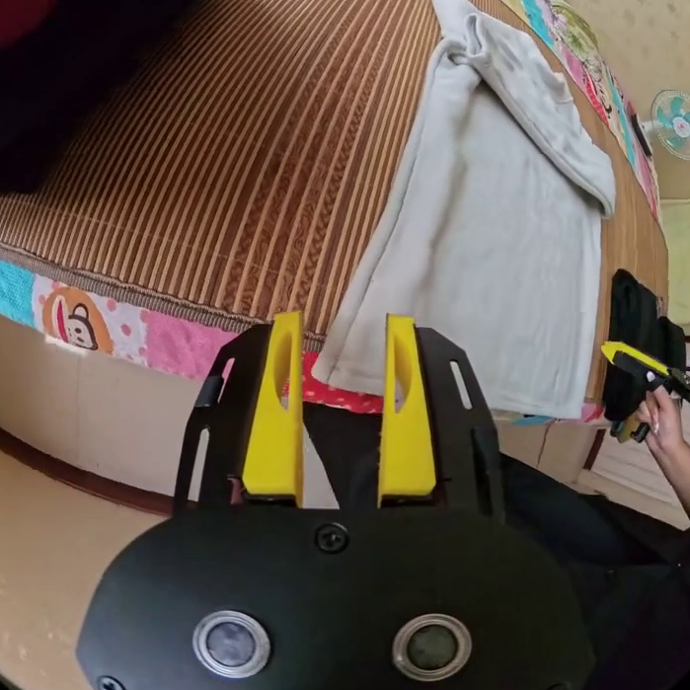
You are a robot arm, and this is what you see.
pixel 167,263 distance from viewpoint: 6.3 in
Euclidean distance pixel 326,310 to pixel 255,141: 5.6 in
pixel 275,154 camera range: 6.9 in
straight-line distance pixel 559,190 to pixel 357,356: 16.1 in
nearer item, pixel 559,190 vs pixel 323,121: Pixel 323,121
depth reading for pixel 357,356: 8.1 in
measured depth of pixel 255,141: 6.6 in
